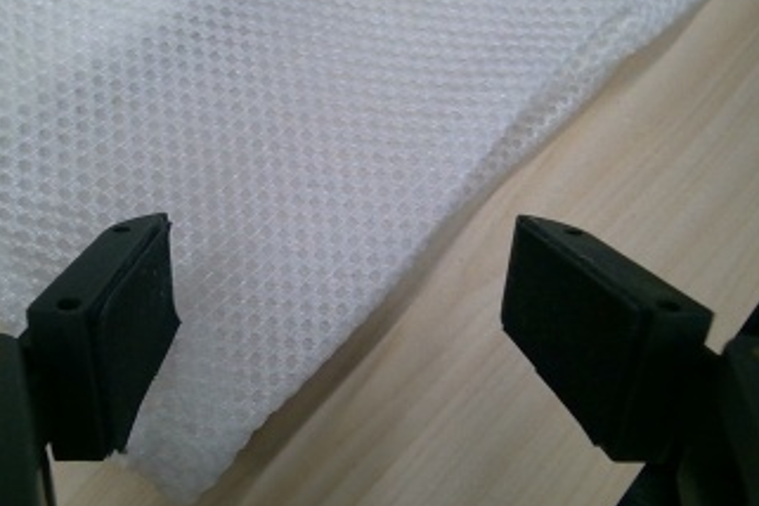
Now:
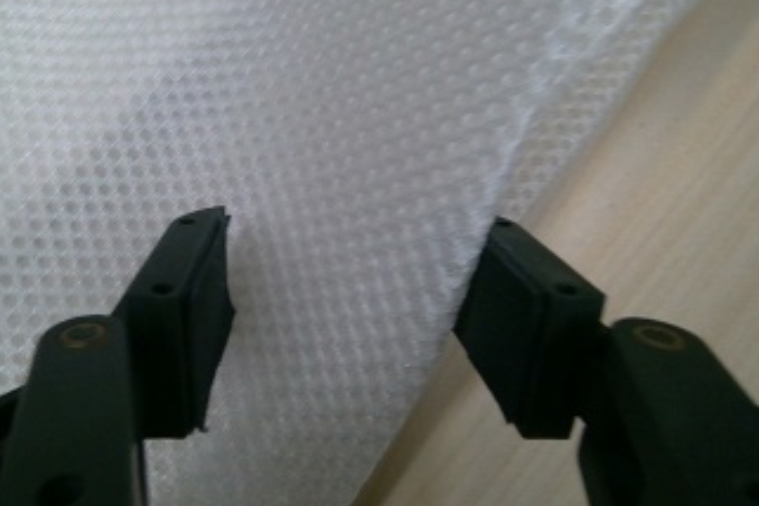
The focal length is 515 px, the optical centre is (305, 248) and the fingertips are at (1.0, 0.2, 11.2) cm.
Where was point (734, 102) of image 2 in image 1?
[689, 97]
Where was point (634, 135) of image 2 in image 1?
[611, 111]
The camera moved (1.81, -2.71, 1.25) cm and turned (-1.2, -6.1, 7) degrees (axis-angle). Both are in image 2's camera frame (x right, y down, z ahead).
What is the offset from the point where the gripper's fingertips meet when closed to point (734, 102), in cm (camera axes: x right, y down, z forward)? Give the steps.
Same point in image 1: (689, 97)
Lens distortion: small
Corrected for the turn = (689, 97) rotated by (1.2, 6.1, -7) degrees = (760, 17)
Disparity in y = 17 − 102 = -85 px
Pixels from centre = 17 − 248 = -231 px
Depth = (focal length × move down − pixels from centre × move ahead) / disparity = (515 × (-2.71) − (-231) × 1.25) / (-85) = (-1395.65 − (-288.75)) / (-85) = -1106.9 / (-85) = 13.0 cm
Right of the camera = (x − centre x) × depth / focal length = (734 − 305) × 13.0 / 515 = 10.8 cm
Down from the camera = (y − centre y) × depth / focal length = (102 − 248) × 13.0 / 515 = -3.7 cm
From the fingertips = (right, down, depth) − fingertips = (10.8, -3.7, 13.0) − (1.0, 0.2, 11.2) = (9.8, -3.9, 1.8) cm
Between the fingers? no
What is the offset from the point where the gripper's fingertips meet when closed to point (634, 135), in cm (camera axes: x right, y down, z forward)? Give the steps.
Same point in image 1: (611, 111)
Lens distortion: small
Corrected for the turn = (611, 111) rotated by (1.2, 6.1, -7) degrees = (671, 46)
Disparity in y = 46 − 135 = -89 px
Pixels from centre = 46 − 248 = -202 px
Depth = (focal length × move down − pixels from centre × move ahead) / disparity = (515 × (-2.71) − (-202) × 1.25) / (-89) = (-1395.65 − (-252.5)) / (-89) = -1143.15 / (-89) = 12.8 cm
Right of the camera = (x − centre x) × depth / focal length = (634 − 305) × 12.8 / 515 = 8.2 cm
Down from the camera = (y − centre y) × depth / focal length = (135 − 248) × 12.8 / 515 = -2.8 cm
From the fingertips = (right, down, depth) − fingertips = (8.2, -2.8, 12.8) − (1.0, 0.2, 11.2) = (7.2, -3.0, 1.6) cm
Between the fingers? no
